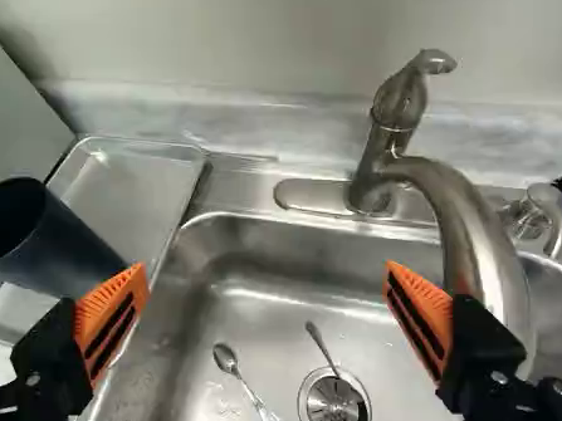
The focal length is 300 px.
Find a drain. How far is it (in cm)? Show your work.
Location: (333, 402)
Opposite edges: (298, 409), (370, 409)
Apparent size = 370 - 298 = 72 px
Physical size ≈ 11.4 cm
Depth = focal length × physical size / apparent size = 300 × 11.4 / 72 = 47.5 cm
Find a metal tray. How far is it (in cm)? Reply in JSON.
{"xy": [130, 187], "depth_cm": 47.6}
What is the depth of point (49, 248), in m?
0.26
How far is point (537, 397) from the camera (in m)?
0.10
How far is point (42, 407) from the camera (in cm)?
9.5
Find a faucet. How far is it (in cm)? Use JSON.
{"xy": [482, 263], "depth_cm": 16.8}
